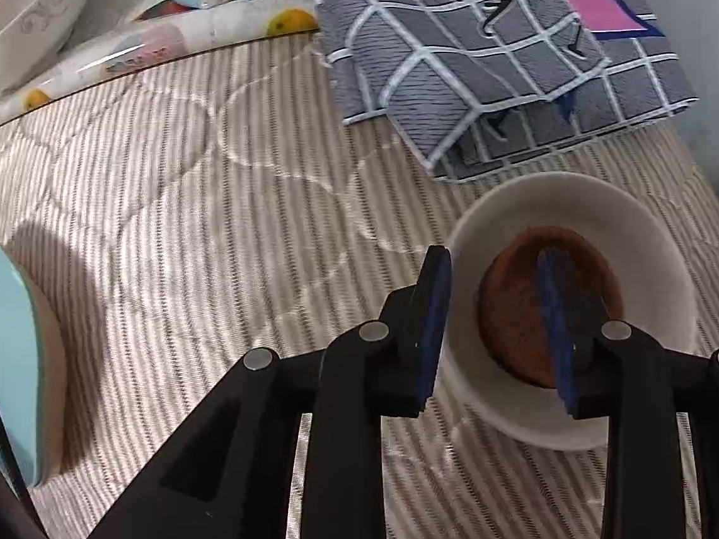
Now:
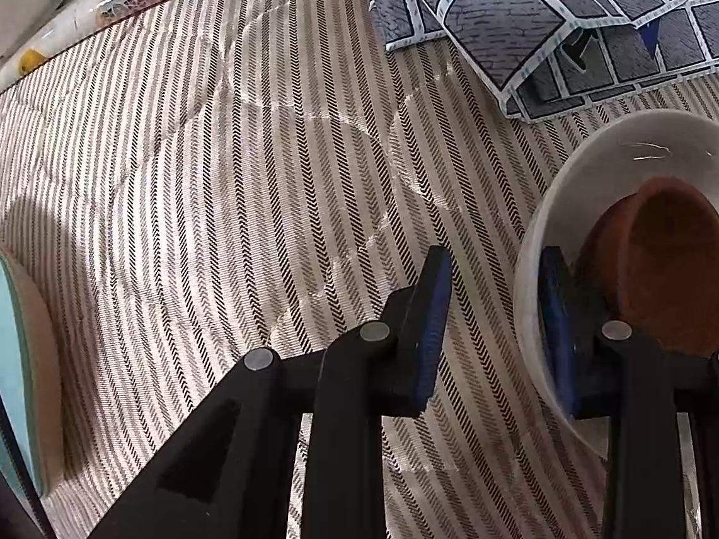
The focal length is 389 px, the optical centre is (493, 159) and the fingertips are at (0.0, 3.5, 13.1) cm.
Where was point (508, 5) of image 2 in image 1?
[431, 96]
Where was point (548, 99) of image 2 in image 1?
[471, 163]
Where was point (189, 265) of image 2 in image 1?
[189, 287]
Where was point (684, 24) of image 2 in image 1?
[600, 91]
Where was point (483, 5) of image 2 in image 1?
[413, 96]
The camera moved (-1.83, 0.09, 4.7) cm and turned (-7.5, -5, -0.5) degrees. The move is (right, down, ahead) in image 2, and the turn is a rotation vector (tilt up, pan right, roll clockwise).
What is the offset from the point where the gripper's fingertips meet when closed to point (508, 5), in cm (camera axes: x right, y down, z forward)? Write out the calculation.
In image 1: (431, 96)
Lens distortion: small
With the camera's turn undone = (431, 96) rotated by (7.5, 5, 0.5) degrees = (465, 43)
Shift in x = 465 - 508 = -43 px
Pixels from centre = 465 - 493 = -28 px
Depth = (focal length · move right - pixels from centre · move ahead) / shift = (389 · (-1.83) - (-28) · 4.7) / (-43) = (-711.87 - (-131.6)) / (-43) = -580.27 / (-43) = 13.5 cm
Right of the camera ≈ 0.6 cm
Down from the camera ≈ -5.7 cm
Offset = (right, down, depth) - fingertips = (0.6, -5.7, 13.5) - (0.0, 3.5, 13.1) = (0.6, -9.2, 0.4) cm
Between the fingers? no
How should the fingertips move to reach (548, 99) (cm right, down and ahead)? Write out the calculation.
In image 1: (471, 163)
Lens distortion: small
With the camera's turn undone = (471, 163) rotated by (7.5, 5, 0.5) degrees = (505, 112)
Shift in x = 505 - 548 = -43 px
Pixels from centre = 505 - 493 = 12 px
Depth = (focal length · move right - pixels from centre · move ahead) / shift = (389 · (-1.83) - 12 · 4.7) / (-43) = (-711.87 - 56.4) / (-43) = -768.27 / (-43) = 17.9 cm
Right of the camera = (x - centre x) · depth / focal length = (548 - 493) · 17.9 / 389 = 2.5 cm
Down from the camera = (y - centre y) · depth / focal length = (99 - 159) · 17.9 / 389 = -2.8 cm
Offset = (right, down, depth) - fingertips = (2.5, -2.8, 17.9) - (0.0, 3.5, 13.1) = (2.5, -6.3, 4.8) cm
Between the fingers? no
